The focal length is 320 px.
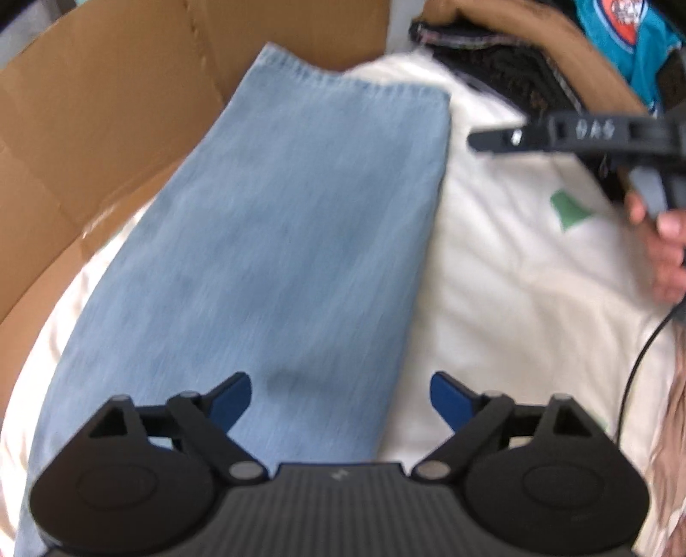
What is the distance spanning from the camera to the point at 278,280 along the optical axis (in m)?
0.198

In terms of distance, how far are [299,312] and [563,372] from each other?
0.177 m

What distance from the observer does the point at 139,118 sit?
0.224 m

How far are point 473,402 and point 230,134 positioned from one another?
27.8 centimetres

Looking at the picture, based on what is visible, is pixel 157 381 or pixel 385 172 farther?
pixel 385 172

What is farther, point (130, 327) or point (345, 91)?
point (345, 91)

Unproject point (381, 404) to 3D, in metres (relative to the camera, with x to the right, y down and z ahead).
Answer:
(0.023, 0.056, 0.162)

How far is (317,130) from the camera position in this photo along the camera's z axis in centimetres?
24.8

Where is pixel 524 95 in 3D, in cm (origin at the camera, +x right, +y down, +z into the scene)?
(18.7, -20.5, 22.9)

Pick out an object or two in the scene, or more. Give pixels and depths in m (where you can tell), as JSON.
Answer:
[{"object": "folded light-blue denim garment", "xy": [299, 223], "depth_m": 0.214}, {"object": "teal shirt", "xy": [621, 34]}, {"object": "white cloth", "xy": [514, 279], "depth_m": 0.194}]

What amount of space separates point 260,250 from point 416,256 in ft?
0.337

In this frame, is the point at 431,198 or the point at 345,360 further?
the point at 431,198

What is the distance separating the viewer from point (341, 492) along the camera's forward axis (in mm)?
53

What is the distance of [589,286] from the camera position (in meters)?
0.181

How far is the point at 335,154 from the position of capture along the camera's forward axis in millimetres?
237

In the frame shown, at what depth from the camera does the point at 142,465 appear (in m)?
0.053

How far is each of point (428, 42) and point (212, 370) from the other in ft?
1.292

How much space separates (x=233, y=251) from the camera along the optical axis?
21.0 cm
